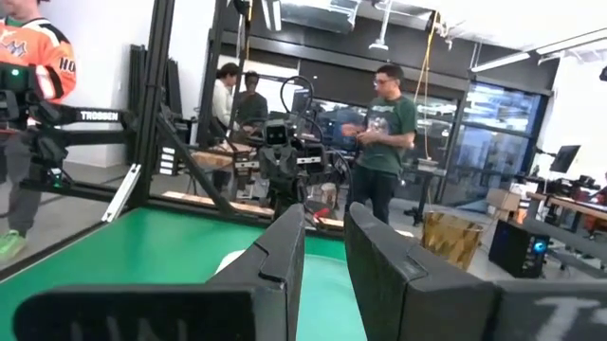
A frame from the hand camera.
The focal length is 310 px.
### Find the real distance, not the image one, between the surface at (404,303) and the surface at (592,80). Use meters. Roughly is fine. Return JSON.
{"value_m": 6.1}

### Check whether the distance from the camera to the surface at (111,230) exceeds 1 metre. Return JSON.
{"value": false}

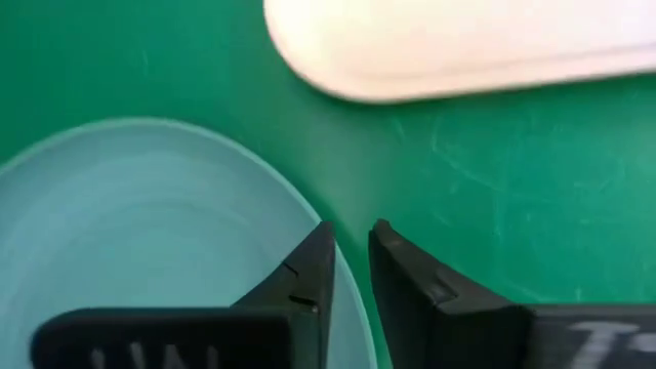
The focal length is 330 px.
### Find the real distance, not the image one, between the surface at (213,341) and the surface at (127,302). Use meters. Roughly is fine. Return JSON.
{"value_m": 0.2}

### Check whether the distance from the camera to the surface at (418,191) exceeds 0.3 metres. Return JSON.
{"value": false}

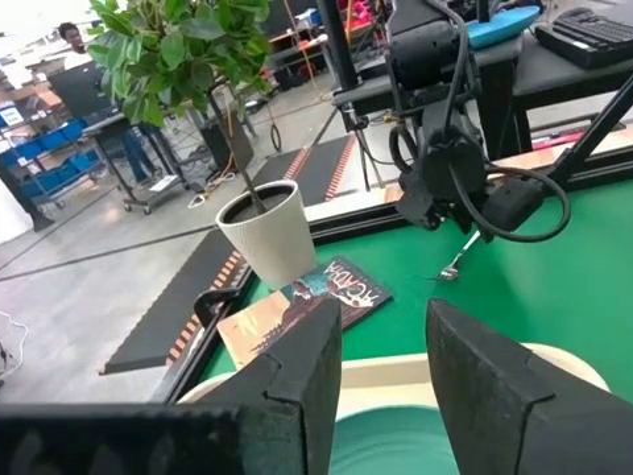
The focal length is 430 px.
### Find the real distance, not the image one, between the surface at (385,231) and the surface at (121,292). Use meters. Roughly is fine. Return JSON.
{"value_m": 3.1}

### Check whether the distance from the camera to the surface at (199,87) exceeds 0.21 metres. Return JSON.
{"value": true}

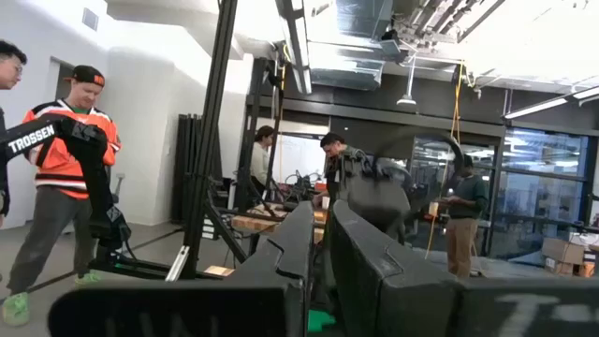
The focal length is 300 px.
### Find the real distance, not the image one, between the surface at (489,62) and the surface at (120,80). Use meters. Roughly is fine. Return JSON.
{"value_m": 5.2}

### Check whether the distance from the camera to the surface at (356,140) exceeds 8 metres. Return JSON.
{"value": false}

